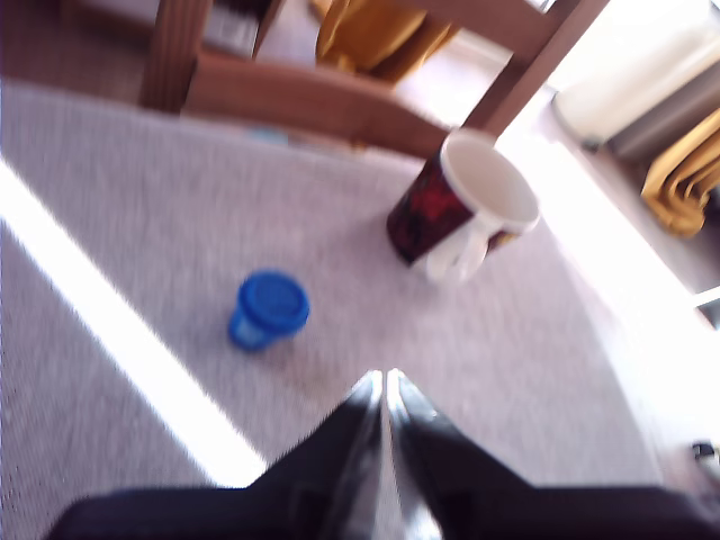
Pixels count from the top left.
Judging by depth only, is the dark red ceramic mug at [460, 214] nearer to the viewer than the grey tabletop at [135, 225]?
no
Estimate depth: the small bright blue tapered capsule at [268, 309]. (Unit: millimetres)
about 242 millimetres
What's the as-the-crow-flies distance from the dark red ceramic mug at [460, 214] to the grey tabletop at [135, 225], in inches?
about 7.5 inches
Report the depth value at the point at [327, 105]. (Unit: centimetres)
about 44.5 centimetres
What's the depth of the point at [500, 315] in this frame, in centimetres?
about 39.3 centimetres
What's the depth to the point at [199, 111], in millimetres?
about 409 millimetres
